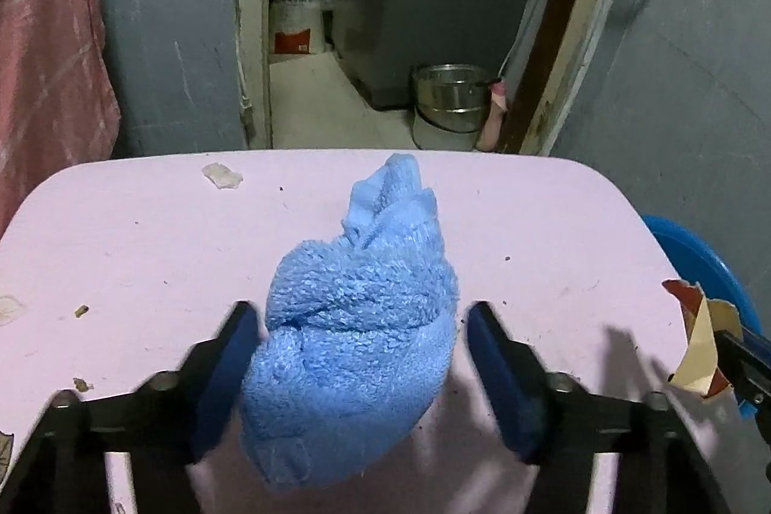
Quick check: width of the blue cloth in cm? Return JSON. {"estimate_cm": 5.7}
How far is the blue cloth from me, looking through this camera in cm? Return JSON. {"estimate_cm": 9.8}
